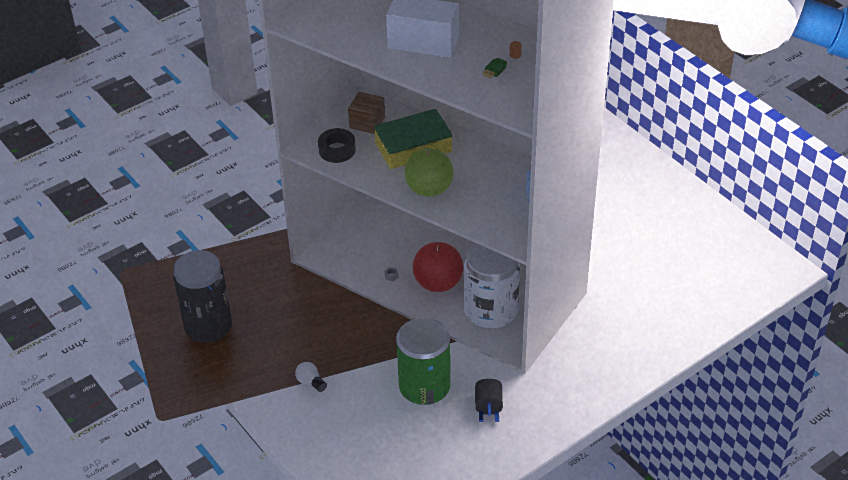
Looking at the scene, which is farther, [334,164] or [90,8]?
[90,8]

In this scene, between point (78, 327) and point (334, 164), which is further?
point (78, 327)

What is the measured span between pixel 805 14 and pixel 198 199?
186.2 cm

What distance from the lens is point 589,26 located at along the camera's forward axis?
5.689 ft

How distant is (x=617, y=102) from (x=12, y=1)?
77.06 inches

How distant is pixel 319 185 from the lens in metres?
2.184

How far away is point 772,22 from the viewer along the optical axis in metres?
2.044

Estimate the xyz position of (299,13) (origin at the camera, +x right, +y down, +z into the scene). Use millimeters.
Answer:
(-167, -304, 1910)

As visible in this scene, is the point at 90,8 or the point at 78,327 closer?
the point at 78,327

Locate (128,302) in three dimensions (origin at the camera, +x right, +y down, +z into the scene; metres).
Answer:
(-0.449, 0.095, 2.162)

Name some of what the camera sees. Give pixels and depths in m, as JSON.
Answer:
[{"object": "sponge", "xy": [412, 136], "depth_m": 2.016}, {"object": "plug", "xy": [495, 68], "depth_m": 1.805}]

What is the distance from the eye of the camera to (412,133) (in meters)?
2.021

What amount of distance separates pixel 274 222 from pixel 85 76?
2.634ft

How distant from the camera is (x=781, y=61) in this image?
3867 millimetres

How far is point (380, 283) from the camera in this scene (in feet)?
7.124

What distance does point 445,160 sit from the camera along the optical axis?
1.949m

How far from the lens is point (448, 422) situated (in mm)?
1993

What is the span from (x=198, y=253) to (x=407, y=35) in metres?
0.468
